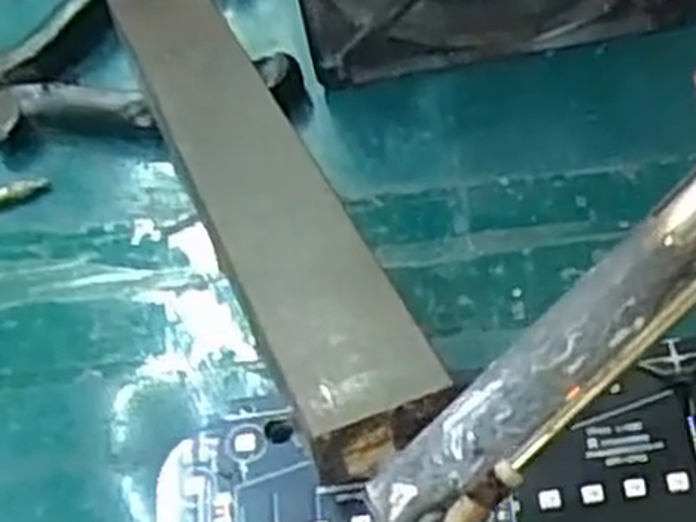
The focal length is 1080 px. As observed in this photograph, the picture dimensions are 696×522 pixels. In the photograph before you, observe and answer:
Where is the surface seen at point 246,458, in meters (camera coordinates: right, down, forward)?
(-0.021, 0.041, 0.221)

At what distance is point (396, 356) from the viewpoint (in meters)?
0.211

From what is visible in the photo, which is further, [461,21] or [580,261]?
[461,21]

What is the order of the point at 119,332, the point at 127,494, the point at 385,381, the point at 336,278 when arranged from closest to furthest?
1. the point at 385,381
2. the point at 336,278
3. the point at 127,494
4. the point at 119,332

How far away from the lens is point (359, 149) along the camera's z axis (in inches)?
13.19

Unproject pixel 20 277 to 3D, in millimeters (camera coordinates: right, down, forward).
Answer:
(-94, 5, 323)

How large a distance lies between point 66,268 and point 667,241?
8.01 inches

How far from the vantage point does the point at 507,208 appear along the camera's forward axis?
12.45 inches

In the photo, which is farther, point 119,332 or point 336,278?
point 119,332

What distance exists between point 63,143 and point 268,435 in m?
0.158

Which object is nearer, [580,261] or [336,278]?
[336,278]

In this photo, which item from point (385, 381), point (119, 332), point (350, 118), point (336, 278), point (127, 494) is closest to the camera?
point (385, 381)

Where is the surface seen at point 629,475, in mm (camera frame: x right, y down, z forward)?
(56, 43, 208)

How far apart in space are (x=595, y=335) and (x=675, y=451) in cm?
5.5

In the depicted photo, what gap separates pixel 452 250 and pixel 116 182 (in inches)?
4.15

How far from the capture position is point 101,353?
306 mm

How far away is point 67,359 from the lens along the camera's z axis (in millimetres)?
307

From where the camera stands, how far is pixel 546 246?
0.307 metres

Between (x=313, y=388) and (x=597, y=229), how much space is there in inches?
5.15

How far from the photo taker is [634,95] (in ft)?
1.091

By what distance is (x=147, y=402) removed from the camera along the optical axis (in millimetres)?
294

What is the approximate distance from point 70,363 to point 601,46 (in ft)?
0.619

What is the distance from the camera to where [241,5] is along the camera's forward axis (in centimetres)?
36.9
